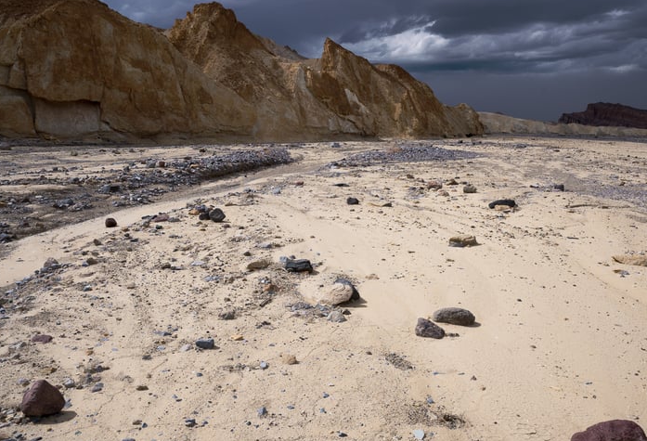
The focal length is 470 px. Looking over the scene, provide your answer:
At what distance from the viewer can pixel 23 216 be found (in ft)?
23.0

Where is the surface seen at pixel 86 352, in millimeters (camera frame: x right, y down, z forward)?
(-1521, 845, 3003)

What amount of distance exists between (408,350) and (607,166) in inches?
543

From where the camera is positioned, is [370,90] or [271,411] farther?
[370,90]

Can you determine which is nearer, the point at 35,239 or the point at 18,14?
the point at 35,239

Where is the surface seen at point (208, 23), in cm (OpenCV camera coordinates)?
(-757, -1295, 3044)

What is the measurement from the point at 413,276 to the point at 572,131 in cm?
6185

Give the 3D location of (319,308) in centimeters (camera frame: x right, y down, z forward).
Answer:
(-3, 67, 358)

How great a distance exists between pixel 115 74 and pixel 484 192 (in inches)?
689

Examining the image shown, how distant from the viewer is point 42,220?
6975 mm

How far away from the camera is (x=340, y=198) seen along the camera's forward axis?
8114 mm

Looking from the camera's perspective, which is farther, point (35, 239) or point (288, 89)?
point (288, 89)

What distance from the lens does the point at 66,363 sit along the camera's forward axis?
9.40 feet

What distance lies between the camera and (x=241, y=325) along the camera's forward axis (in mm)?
3354

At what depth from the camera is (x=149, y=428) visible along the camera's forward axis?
2287mm

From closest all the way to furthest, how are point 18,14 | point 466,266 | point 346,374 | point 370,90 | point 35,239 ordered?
point 346,374 → point 466,266 → point 35,239 → point 18,14 → point 370,90

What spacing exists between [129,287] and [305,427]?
245 cm

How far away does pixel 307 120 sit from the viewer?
3018 centimetres

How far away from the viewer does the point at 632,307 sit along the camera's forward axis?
12.2 ft

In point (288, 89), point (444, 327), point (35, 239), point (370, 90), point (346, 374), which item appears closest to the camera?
point (346, 374)

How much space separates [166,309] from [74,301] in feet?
2.66

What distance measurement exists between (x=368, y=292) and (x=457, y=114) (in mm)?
46750

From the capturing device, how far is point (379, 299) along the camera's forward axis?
148 inches
